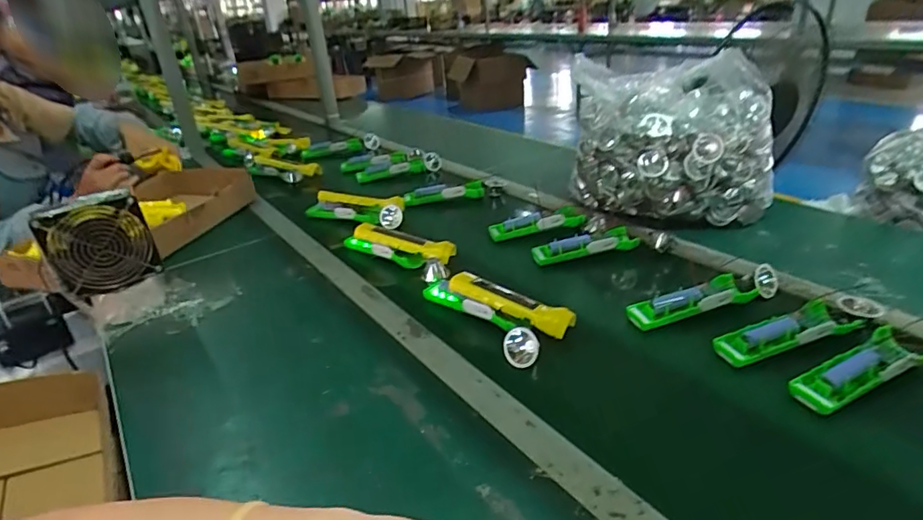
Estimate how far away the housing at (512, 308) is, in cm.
64.8
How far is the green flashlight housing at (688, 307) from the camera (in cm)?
64.3
